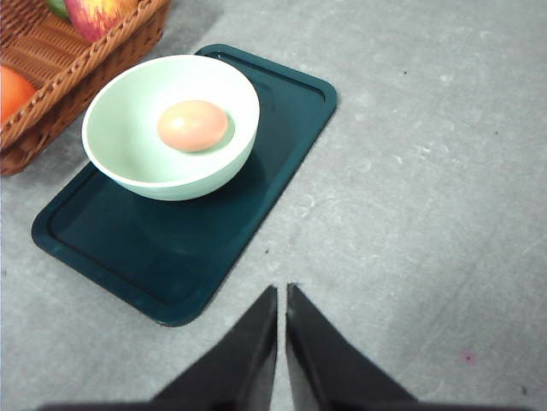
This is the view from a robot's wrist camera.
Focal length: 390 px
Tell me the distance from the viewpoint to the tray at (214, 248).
roughly 30.5 centimetres
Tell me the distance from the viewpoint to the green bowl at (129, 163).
roughly 32.3 centimetres
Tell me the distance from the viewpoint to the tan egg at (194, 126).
roughly 31.7 centimetres
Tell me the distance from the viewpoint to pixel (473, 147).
roughly 35.0 centimetres
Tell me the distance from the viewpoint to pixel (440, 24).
roughly 43.7 centimetres
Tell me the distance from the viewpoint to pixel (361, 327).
roughly 27.5 centimetres
